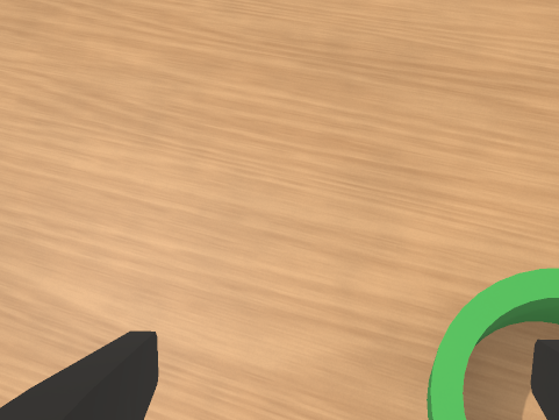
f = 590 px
estimated depth of the spot at x=435, y=95 (cm): 31
the spot at x=552, y=297 z-depth (cm): 22
the spot at x=407, y=410 z distance from camera (cm): 26
the spot at x=435, y=95 to the spot at x=407, y=410 straight line (cm): 16
